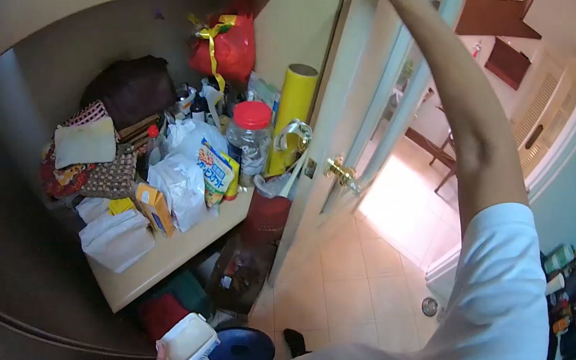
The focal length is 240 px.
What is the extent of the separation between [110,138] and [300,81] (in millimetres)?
563

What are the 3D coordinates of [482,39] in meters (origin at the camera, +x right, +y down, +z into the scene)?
(1.973, -1.434, 1.479)

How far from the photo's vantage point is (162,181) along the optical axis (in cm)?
56.2

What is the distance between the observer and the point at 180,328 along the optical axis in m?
0.419

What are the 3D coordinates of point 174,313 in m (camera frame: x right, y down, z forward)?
(-0.443, 0.514, 0.741)

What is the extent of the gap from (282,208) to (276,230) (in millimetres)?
136

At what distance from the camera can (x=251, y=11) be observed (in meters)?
0.590

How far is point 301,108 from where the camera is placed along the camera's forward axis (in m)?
0.635

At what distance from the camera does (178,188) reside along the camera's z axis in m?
0.575

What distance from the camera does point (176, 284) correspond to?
0.810 m

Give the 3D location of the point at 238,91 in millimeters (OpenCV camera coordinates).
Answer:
(-185, -330, 836)

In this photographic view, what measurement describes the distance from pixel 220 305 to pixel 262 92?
3.602 feet

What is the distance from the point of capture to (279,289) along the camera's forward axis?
4.311ft

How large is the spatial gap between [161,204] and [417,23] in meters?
0.613

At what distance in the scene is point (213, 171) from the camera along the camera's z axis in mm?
671

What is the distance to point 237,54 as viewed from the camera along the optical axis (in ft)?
2.047

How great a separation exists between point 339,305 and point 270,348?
0.578 meters
